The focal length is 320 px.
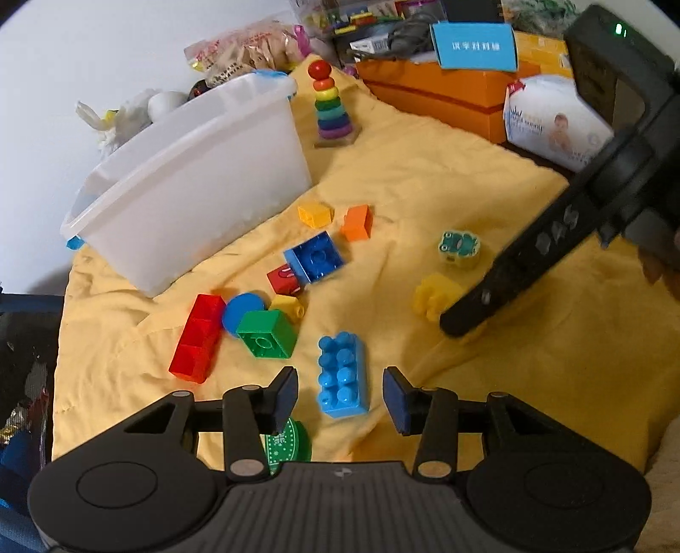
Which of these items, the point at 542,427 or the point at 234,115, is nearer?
the point at 542,427

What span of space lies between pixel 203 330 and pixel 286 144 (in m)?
0.193

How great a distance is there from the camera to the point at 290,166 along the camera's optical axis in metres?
0.302

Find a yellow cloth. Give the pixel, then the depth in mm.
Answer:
(425, 179), 289 mm

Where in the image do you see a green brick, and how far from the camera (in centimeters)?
(267,333), 20.2 centimeters

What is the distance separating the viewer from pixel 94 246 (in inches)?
9.30

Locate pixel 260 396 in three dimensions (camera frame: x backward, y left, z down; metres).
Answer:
(-0.101, 0.026, 0.032)

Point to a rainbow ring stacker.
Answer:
(332, 106)

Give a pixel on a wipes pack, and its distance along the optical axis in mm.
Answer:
(553,123), 243 mm

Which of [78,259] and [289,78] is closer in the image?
[289,78]

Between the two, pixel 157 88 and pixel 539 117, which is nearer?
pixel 539 117

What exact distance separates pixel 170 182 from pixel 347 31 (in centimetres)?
47.3

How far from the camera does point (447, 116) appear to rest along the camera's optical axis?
1.171ft

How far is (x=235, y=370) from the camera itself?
0.214 metres

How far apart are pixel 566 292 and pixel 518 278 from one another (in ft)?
0.372

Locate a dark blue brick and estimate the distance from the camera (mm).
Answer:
(313, 256), 241 mm

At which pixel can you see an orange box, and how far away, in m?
(446, 94), 0.331 m

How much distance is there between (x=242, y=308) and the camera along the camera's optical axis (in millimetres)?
240

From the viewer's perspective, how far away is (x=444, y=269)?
217 millimetres

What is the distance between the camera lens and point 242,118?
0.778ft

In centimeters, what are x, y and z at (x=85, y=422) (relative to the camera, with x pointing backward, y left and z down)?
(-21.4, 24.2, 11.4)

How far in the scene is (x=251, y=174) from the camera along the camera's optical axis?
0.285m

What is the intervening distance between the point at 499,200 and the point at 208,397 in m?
0.287
